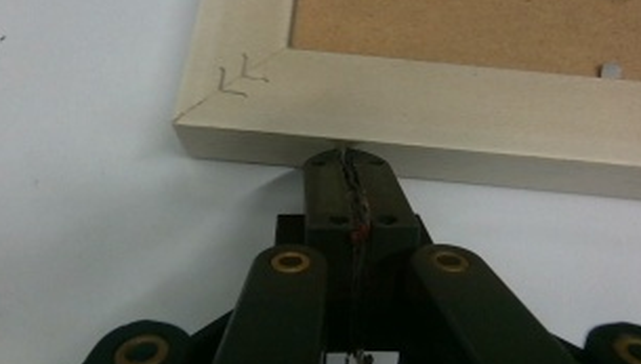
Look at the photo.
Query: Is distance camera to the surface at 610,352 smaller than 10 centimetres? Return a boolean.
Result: True
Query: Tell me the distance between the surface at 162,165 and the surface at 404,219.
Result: ~6.8 centimetres.
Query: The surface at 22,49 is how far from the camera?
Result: ~12.8 centimetres.
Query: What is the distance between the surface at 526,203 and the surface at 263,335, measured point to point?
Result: ~8.7 centimetres.
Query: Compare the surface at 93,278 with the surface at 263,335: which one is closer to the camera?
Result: The surface at 263,335.
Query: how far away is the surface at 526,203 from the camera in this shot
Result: ~11.9 centimetres.
